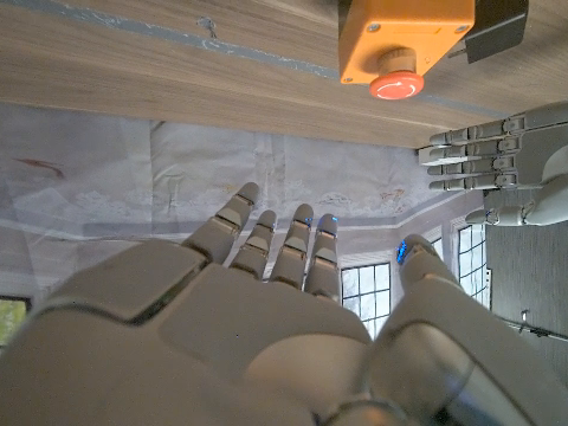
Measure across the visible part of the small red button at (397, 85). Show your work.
True span ≈ 3.7 cm
Opposite edges: (370, 85), (423, 85)
Span in the image = 423 − 370 = 53 px
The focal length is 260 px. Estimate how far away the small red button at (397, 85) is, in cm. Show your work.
Depth = focal length × true span / span in the image = 260 × 3.7 / 53 = 18.2 cm
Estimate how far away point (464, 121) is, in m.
0.577
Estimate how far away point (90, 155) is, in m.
0.448
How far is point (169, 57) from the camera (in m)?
0.300
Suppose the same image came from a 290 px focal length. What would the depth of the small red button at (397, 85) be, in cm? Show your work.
Depth = focal length × true span / span in the image = 290 × 3.7 / 53 = 20.2 cm
